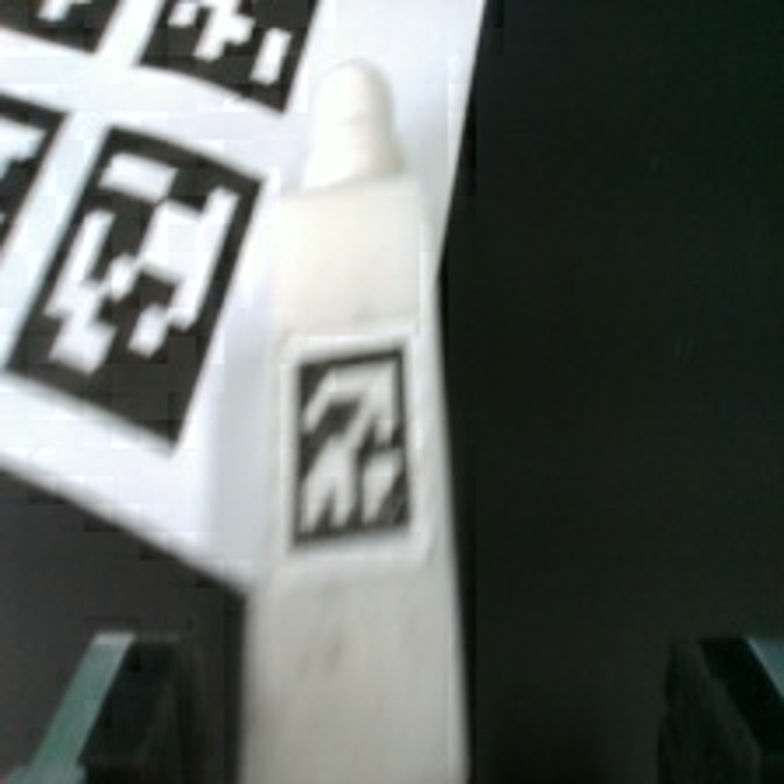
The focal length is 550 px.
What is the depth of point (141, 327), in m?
0.14
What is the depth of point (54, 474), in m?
0.12
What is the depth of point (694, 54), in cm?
16.3
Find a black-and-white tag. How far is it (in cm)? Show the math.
Position in the image: (124, 316)
Edge pixels: (62, 248), (218, 311)
Size in the image = √((218 − 62)² + (311 − 248)²) = 168 px
Physical size ≈ 4.5 cm
Distance from the camera = focal length × physical size / size in the image = 550 × 4.5 / 168 = 14.7 cm
